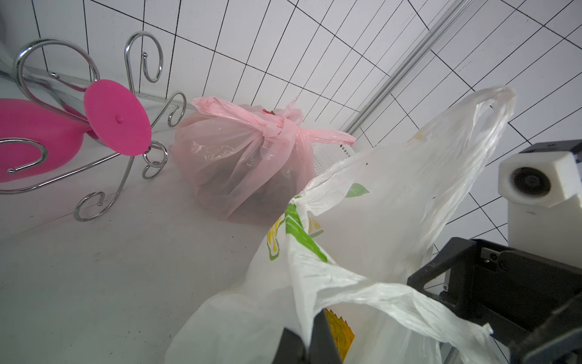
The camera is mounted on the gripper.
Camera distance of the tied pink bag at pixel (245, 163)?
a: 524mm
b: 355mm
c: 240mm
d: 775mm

b

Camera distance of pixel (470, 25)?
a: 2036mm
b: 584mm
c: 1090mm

b

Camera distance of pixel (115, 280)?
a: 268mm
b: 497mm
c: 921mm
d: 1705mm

a

